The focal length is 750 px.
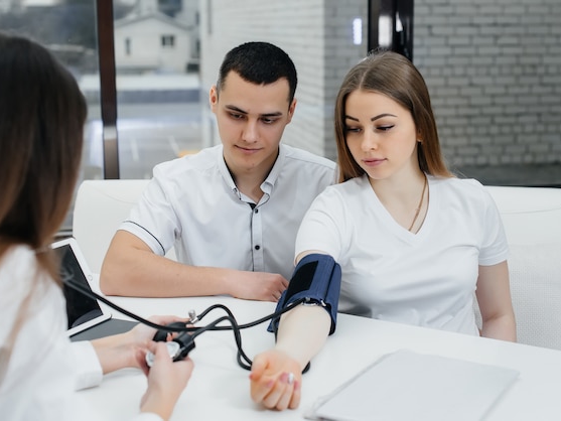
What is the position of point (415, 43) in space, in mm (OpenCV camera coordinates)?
(770, -952, 4295)

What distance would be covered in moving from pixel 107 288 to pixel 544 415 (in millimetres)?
1057

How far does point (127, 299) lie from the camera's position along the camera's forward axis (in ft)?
5.66

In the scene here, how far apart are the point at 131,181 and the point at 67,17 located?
4.93ft

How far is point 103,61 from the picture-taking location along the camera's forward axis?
3.14 meters

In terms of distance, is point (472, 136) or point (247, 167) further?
point (472, 136)

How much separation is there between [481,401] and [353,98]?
781 millimetres

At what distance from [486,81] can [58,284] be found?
411 cm

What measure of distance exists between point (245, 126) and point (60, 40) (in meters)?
1.98

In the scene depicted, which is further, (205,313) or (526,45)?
(526,45)

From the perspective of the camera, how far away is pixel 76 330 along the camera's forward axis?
146 cm

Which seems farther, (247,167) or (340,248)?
(247,167)

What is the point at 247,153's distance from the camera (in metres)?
1.90

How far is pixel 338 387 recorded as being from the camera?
1146 millimetres

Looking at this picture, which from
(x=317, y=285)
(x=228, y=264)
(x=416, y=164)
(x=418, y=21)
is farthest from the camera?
(x=418, y=21)

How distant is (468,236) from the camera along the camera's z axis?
1660mm

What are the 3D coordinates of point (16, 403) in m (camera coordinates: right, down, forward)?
(-0.29, 0.21, 0.81)

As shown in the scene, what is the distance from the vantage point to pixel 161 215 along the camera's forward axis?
1973 millimetres

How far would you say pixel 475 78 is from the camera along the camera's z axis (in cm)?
457

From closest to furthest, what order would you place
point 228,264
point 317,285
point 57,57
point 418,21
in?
point 57,57, point 317,285, point 228,264, point 418,21

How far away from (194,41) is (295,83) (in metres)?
2.36

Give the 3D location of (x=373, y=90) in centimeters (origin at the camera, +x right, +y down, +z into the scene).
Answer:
(20, -26, 164)

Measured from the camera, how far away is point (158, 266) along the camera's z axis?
1.76 m
